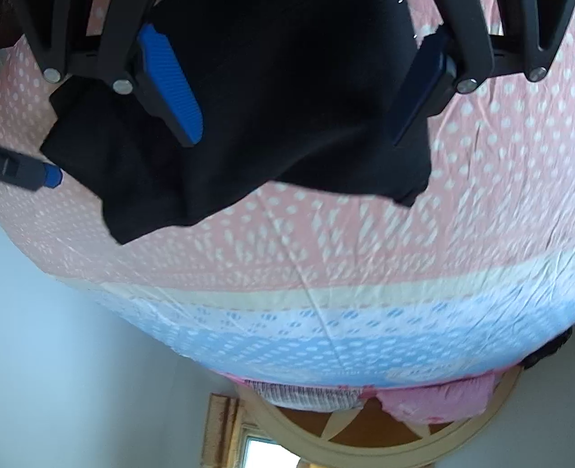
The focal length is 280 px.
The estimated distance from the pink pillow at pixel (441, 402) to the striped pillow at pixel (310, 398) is 68.2 centimetres.
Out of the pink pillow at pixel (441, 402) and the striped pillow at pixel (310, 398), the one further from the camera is the striped pillow.
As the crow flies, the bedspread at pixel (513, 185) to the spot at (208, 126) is 26.5 centimetres.
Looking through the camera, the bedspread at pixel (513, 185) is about 19.4 centimetres away.
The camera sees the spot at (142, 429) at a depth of 148.4 centimetres.
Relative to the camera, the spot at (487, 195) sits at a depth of 21.1 centimetres.
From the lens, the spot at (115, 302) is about 66.1 centimetres away.
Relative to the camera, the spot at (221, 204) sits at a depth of 18.4 centimetres.
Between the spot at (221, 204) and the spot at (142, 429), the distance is 225.2 centimetres.
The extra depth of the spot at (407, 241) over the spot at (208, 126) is 14.0 centimetres.
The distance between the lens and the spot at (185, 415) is 172.3 centimetres.
